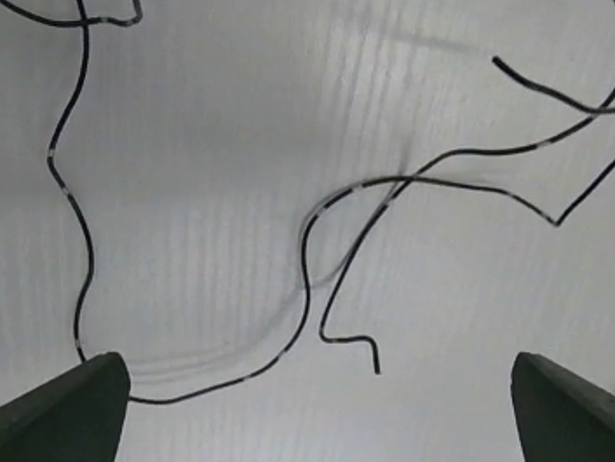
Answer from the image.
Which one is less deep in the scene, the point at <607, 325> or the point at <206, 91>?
the point at <206, 91>
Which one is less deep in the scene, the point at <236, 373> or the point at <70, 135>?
the point at <70, 135>
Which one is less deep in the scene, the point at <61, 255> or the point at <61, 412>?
the point at <61, 412>
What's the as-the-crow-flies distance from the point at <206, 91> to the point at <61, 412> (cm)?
around 11 cm
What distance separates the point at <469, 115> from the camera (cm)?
around 21 cm
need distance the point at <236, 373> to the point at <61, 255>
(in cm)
around 7 cm
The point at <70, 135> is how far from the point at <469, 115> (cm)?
around 11 cm
